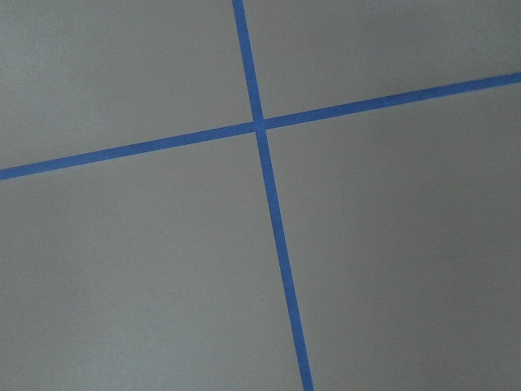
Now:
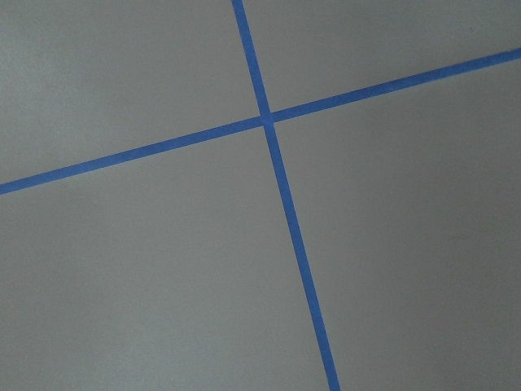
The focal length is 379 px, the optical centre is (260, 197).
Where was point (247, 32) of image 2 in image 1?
[246, 36]
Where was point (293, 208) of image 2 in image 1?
[280, 218]
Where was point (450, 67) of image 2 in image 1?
[448, 86]
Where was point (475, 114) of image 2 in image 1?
[469, 135]
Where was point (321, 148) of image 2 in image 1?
[313, 159]
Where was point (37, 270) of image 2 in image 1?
[17, 261]
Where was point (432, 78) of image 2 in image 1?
[429, 96]
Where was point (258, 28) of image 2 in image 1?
[257, 32]
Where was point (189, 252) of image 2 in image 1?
[172, 254]
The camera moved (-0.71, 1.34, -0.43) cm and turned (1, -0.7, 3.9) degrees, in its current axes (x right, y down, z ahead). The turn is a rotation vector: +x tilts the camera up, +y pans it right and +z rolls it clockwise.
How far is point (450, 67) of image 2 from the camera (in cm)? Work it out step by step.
Match in image 1: (448, 86)
Lens distortion: small
Without the rotation = (448, 86) rotated by (-1, 0.7, -3.9) degrees = (445, 80)
Shift in y = 80 - 67 = 13 px
Pixels from centre = 80 - 197 = -117 px
Depth = (focal length × move down - pixels from centre × move ahead) / shift = (379 × 1.34 - (-117) × (-0.43)) / 13 = (507.86 - 50.31) / 13 = 457.55 / 13 = 35.2 cm
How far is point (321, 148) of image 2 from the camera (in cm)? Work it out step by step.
Match in image 1: (313, 159)
Lens distortion: small
Without the rotation = (313, 159) rotated by (-1, 0.7, -3.9) degrees = (315, 162)
Shift in y = 162 - 148 = 14 px
Pixels from centre = 162 - 197 = -35 px
Depth = (focal length × move down - pixels from centre × move ahead) / shift = (379 × 1.34 - (-35) × (-0.43)) / 14 = (507.86 - 15.05) / 14 = 492.81 / 14 = 35.2 cm
